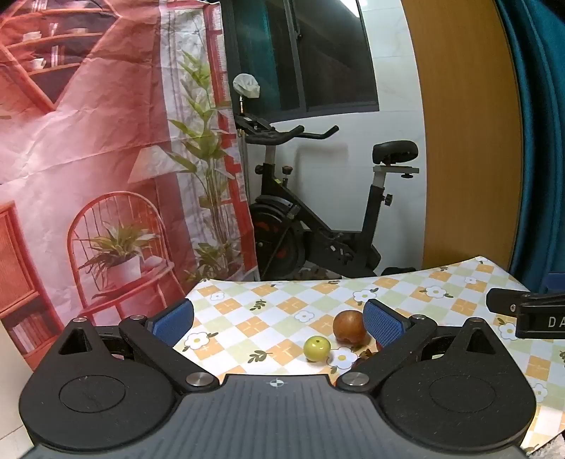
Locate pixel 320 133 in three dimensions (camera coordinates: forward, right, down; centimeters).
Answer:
(135.3, 23.5, -57.5)

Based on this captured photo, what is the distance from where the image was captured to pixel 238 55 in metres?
1.614

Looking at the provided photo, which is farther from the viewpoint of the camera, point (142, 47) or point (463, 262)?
point (142, 47)

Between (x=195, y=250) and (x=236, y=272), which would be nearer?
(x=195, y=250)

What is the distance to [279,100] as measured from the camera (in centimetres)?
159.0

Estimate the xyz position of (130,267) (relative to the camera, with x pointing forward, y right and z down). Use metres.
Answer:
(0.843, -0.527, 0.102)

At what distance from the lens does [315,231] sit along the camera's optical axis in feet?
4.156

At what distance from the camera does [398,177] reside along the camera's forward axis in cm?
123.1

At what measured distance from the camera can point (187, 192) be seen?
40.40 inches

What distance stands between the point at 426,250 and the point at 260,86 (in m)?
1.538

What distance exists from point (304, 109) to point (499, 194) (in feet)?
4.096

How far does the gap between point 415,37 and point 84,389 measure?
869mm

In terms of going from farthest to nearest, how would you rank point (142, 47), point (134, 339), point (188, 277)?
point (188, 277) → point (142, 47) → point (134, 339)

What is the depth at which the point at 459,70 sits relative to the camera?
0.473 metres

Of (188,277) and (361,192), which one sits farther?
(361,192)

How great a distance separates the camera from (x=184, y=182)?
1009 millimetres

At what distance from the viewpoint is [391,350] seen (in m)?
0.070

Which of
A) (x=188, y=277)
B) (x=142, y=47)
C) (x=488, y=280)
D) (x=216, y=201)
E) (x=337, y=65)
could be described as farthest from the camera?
(x=337, y=65)

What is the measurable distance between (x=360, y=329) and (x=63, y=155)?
0.916 meters

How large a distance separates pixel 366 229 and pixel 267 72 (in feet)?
4.232

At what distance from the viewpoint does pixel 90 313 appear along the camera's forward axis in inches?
27.79

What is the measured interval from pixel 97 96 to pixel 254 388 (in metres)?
0.971

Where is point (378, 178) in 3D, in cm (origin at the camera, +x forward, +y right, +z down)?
(103.7, 42.0, -25.2)
